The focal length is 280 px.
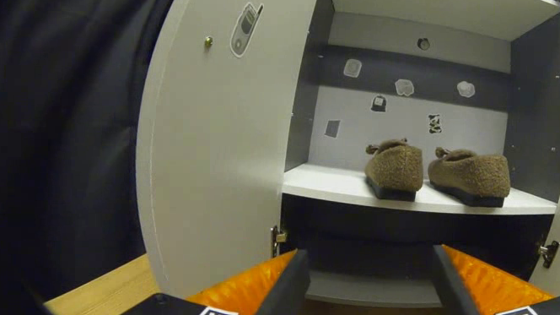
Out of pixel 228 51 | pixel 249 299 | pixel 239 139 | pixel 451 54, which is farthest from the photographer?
pixel 451 54

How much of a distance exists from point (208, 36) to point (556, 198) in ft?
1.872

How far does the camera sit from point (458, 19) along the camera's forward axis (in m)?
0.459

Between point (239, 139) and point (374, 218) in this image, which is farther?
point (374, 218)

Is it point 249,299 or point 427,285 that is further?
point 427,285

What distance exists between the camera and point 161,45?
0.480ft

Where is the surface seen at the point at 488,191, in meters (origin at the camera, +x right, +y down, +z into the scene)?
(0.278, 0.062, 0.286)

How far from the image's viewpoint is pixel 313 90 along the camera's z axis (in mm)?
595

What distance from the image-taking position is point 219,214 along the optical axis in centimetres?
24.5

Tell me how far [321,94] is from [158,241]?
1.867ft

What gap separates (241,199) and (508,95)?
0.679 m

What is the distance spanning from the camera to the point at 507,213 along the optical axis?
11.96 inches

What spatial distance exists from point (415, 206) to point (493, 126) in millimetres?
405

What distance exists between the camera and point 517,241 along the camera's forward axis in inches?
14.88

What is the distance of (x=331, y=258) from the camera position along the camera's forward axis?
0.571 metres

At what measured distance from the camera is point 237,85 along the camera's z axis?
236 mm

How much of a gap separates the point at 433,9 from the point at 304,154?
0.496m

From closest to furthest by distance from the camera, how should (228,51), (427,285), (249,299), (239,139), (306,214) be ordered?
1. (249,299)
2. (228,51)
3. (239,139)
4. (427,285)
5. (306,214)

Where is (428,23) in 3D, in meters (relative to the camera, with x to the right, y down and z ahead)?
(0.353, -0.389, 0.524)

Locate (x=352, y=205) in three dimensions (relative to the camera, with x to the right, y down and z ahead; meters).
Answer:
(0.177, 0.141, 0.659)

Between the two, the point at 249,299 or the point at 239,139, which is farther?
the point at 239,139

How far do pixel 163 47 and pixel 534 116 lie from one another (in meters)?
0.647

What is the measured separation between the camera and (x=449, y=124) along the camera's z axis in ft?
1.820
